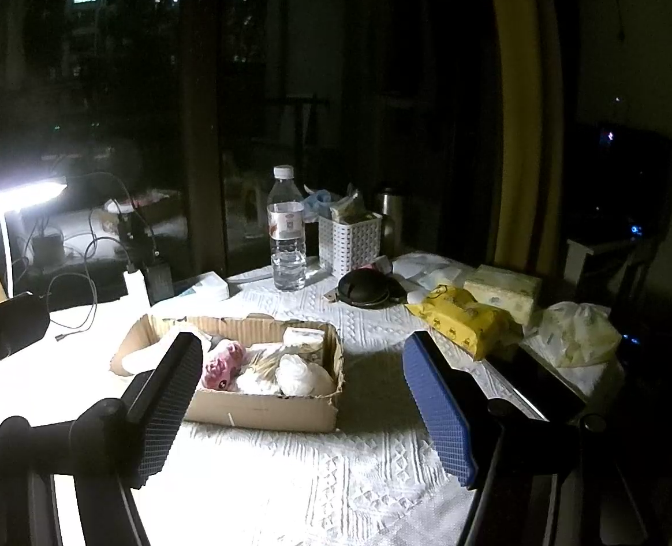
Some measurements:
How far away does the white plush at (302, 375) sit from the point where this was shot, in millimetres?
351 millimetres
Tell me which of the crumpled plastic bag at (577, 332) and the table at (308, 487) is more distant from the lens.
The crumpled plastic bag
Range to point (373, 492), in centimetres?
29.8 centimetres
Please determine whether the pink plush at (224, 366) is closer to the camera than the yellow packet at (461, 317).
Yes
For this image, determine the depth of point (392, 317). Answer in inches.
22.8 inches
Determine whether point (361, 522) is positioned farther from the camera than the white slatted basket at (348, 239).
No
